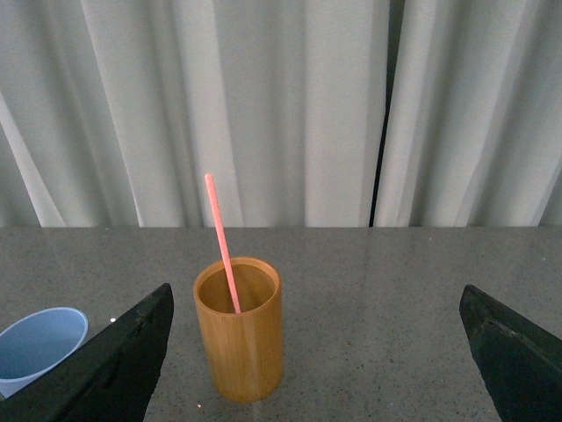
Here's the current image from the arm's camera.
How far to go forward till I'm level with the holder at (239, 334) (m)? No need to be exact.
0.13 m
How far to go forward till I'm level with the chopstick at (221, 240) (m)? No need to be exact.
0.21 m
How far to go forward till I'm level with the blue cup at (38, 347) (m)? No need to be exact.
0.14 m
Sideways, where's the holder at (239, 334) compared to the fingertips (m)? No need to be exact.
0.04 m to the left
Is the chopstick at (221, 240) positioned to the left or right of the gripper in this frame?
left
